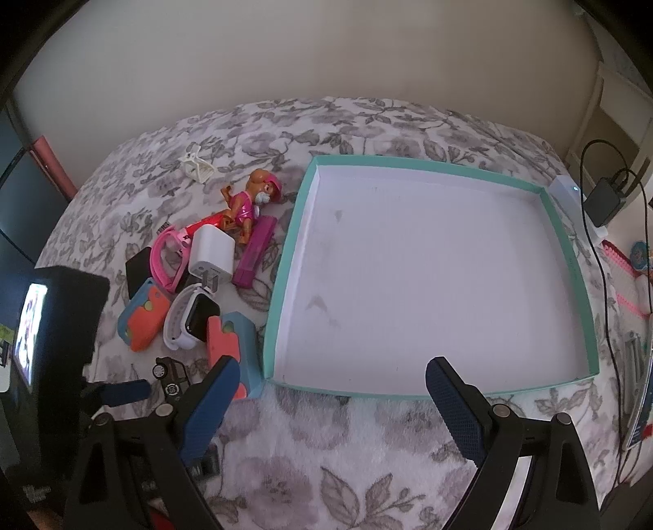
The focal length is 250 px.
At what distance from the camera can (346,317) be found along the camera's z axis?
19.4 centimetres

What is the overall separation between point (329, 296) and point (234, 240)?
0.368ft

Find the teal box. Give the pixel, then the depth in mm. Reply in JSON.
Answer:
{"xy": [285, 261], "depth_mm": 195}

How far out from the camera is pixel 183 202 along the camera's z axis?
0.287 meters

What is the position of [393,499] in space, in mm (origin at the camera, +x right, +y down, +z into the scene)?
(45, 152, 128)

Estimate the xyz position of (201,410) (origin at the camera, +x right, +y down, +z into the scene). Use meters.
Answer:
(-0.044, 0.042, 0.070)

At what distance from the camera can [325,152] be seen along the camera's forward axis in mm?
294

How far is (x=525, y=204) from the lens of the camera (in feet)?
0.758

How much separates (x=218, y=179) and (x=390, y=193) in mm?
230

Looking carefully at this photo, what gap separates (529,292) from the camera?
0.603 feet

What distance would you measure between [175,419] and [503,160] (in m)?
0.442

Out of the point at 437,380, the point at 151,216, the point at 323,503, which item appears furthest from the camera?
the point at 151,216

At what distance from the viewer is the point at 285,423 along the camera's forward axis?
163 mm

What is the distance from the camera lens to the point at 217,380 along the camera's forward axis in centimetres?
8.5

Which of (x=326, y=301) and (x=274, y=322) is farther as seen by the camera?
(x=326, y=301)

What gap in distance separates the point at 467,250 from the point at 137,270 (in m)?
0.335

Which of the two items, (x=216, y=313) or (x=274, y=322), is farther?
(x=216, y=313)

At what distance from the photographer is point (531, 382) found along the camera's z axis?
5.84 inches
